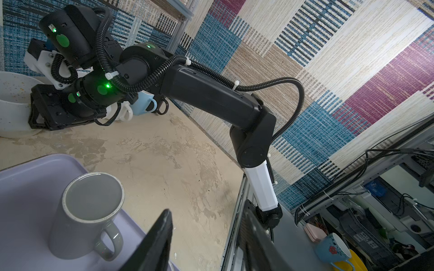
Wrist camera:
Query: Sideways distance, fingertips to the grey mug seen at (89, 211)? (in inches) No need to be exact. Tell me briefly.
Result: Estimate: 6 in left.
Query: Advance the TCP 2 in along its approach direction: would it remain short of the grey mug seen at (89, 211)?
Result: yes
